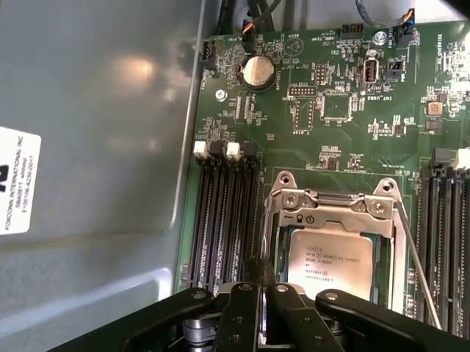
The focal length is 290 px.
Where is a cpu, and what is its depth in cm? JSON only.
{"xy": [327, 253], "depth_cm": 15.3}
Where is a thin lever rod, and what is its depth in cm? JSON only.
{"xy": [419, 271], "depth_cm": 14.6}
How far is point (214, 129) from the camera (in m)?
0.188
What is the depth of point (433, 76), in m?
0.158
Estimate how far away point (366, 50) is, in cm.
16.9
